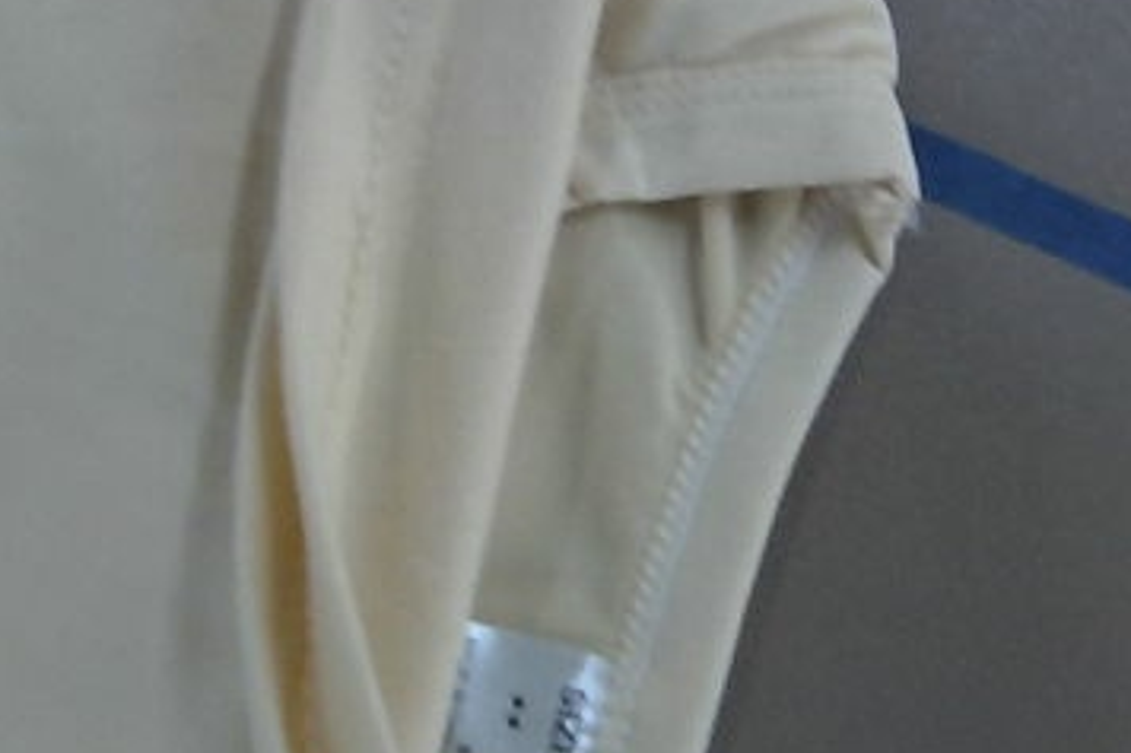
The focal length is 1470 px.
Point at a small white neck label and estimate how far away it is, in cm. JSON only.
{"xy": [516, 713], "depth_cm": 20.2}
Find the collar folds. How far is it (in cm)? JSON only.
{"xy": [452, 157], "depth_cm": 20.1}
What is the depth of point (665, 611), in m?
0.21
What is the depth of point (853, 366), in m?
0.22
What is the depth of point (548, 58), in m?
0.20
